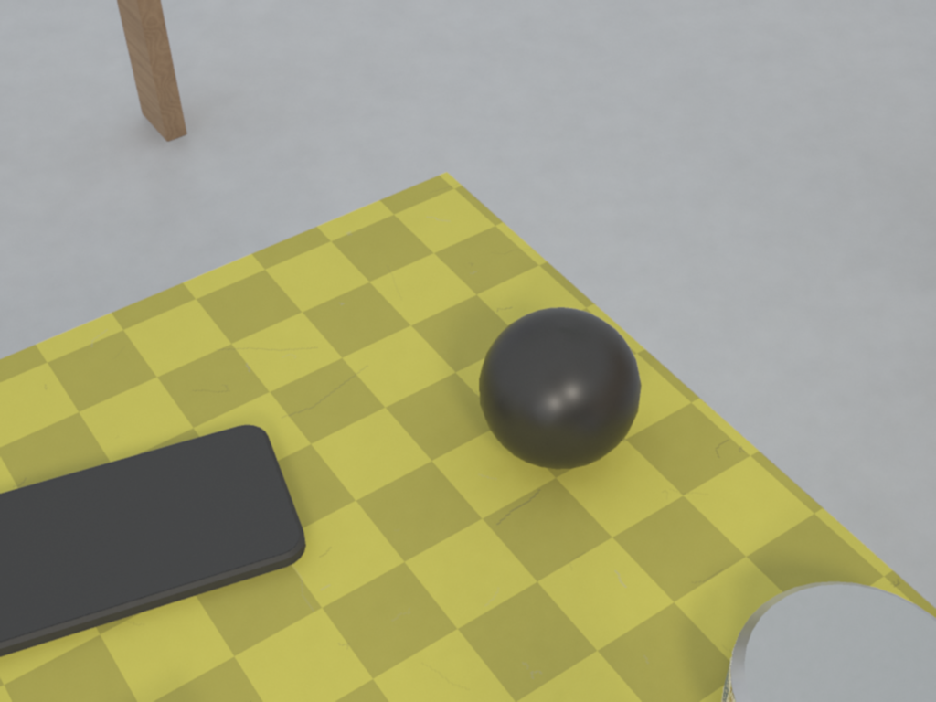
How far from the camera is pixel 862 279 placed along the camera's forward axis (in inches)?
70.26

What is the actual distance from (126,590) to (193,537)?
33mm

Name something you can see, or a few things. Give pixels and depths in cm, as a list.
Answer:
- ball [559,388]: 49.6 cm

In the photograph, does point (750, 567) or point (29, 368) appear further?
point (29, 368)

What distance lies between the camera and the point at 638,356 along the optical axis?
23.19 inches

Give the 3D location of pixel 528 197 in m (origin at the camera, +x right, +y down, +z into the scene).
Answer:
(0.091, -0.229, 1.921)

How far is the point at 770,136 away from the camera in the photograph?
6.645 ft

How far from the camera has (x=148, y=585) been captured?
49.2 cm

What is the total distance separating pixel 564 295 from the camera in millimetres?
619

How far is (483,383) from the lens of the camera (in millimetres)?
518

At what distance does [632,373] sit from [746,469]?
0.237 ft

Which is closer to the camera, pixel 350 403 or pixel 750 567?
pixel 750 567

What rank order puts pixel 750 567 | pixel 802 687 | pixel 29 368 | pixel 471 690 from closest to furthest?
pixel 802 687, pixel 471 690, pixel 750 567, pixel 29 368

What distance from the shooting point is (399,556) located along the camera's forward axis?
0.511 m

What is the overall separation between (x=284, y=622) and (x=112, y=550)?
75 millimetres

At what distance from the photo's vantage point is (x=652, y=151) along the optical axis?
78.78 inches

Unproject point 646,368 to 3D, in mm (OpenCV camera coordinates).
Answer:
(81, 8, 583)

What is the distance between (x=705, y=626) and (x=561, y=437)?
0.295 feet
